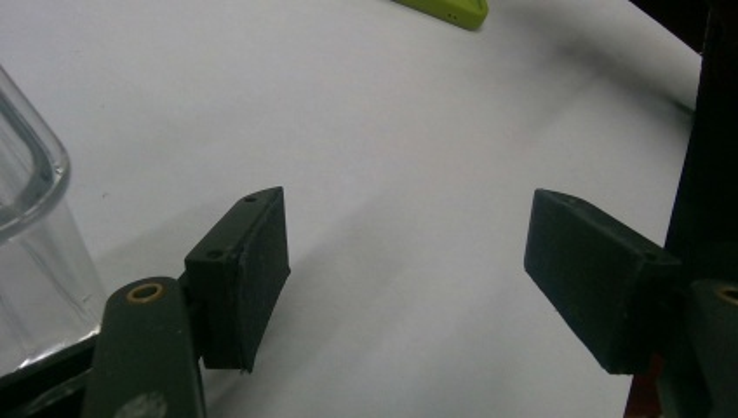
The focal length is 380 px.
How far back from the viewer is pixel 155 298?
0.064 meters

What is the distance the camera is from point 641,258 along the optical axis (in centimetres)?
6.8

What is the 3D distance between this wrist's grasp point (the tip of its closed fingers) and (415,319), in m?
0.048

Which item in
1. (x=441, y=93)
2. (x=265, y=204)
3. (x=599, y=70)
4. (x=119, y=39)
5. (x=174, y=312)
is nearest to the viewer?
(x=174, y=312)

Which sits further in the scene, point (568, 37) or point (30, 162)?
point (568, 37)

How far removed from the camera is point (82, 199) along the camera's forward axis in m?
0.119

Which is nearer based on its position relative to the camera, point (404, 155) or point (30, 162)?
point (30, 162)

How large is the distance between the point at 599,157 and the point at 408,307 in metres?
0.189

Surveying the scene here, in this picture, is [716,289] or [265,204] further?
[265,204]

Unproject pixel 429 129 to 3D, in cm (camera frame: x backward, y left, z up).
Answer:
(-19.9, -3.1, 4.2)

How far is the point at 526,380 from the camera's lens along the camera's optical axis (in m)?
0.144

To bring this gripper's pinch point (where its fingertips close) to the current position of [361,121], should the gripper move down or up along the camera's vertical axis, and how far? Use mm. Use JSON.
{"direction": "up", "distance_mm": 45}

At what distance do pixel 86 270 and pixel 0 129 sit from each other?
0.057 m

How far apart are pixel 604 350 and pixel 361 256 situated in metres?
0.087

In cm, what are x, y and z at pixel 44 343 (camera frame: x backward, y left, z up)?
(-9.5, 8.2, -3.4)

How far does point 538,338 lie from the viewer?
6.13 inches

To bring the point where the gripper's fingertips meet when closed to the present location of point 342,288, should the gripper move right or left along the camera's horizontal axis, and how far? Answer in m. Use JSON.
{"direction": "left", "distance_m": 0.020}

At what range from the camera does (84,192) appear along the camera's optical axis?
0.394 feet

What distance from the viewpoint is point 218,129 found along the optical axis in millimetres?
151

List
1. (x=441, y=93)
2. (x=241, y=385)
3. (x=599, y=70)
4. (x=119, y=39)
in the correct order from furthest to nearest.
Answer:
(x=599, y=70) → (x=441, y=93) → (x=119, y=39) → (x=241, y=385)

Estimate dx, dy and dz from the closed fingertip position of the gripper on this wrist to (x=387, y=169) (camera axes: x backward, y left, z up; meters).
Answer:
(-0.062, 0.002, 0.020)

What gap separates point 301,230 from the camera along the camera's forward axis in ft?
0.464

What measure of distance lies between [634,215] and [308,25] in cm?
22.2

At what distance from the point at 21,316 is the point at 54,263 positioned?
1.5 cm

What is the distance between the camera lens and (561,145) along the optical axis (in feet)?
0.782

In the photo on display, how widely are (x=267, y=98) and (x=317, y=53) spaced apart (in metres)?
0.047

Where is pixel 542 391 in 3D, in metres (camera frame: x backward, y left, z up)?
(-0.144, -0.066, -0.070)
